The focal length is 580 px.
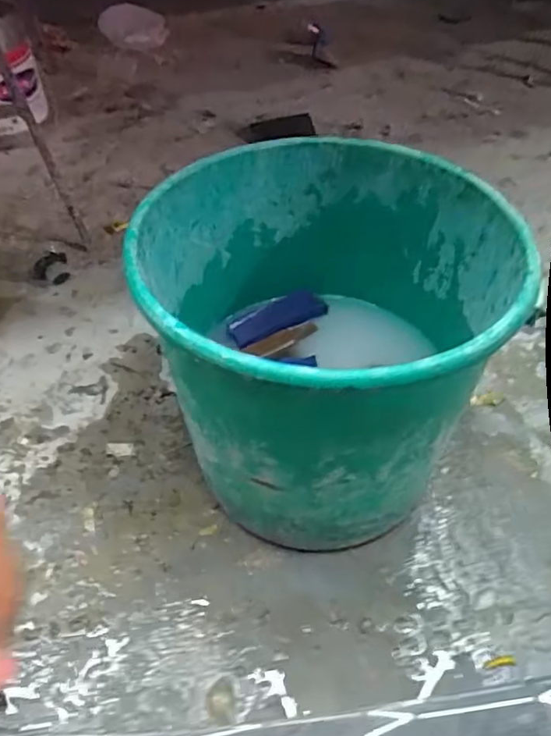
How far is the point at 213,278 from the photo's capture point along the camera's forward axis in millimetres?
532

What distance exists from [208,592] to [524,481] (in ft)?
1.051

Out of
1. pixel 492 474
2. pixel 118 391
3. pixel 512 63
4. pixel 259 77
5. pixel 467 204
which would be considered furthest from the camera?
pixel 512 63

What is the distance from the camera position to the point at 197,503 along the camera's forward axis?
549mm

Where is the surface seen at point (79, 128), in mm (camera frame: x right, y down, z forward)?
(-369, -451, 1094)

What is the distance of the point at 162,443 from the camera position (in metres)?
0.594

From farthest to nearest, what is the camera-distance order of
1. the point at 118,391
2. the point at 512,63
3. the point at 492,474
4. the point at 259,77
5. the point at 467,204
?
the point at 512,63 → the point at 259,77 → the point at 118,391 → the point at 492,474 → the point at 467,204

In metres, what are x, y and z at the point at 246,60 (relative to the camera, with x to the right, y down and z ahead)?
(-0.067, -0.716, 1.355)

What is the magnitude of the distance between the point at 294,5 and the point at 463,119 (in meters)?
0.766

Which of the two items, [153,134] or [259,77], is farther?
[259,77]

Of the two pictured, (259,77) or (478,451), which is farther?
(259,77)

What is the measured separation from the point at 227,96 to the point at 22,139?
419 mm

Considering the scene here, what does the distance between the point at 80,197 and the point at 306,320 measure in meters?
0.569

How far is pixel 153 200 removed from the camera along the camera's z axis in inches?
17.01

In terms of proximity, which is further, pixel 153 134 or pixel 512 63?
pixel 512 63

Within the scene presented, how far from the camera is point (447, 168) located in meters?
0.464

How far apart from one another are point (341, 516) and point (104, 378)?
13.47 inches

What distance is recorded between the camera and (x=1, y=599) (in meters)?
0.190

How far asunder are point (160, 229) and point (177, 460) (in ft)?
0.784

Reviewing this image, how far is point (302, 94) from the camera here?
120.9 cm

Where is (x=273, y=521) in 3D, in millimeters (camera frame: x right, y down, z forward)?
(-2, 128, 479)

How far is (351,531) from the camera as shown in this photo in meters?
0.478

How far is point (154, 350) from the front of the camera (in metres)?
0.692
